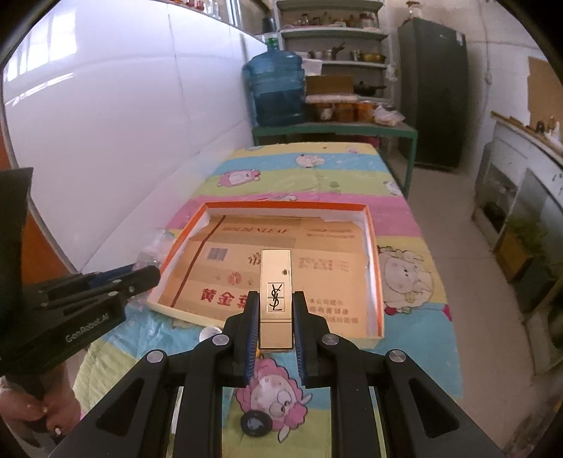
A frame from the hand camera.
**Question:** what depth is the surface at <360, 94> at
(Unit: centimetres) Tell me briefly.
**Answer:** The camera is 160 cm from the surface at <360, 94>.

**Question:** Give me the range from the camera to the surface at <379, 94>. (Unit: centimetres) Tell me briefly.
**Answer:** The surface at <379, 94> sits about 159 cm away.

**Question:** the surface at <448, 268> further than 50 cm from cam
**Answer:** Yes.

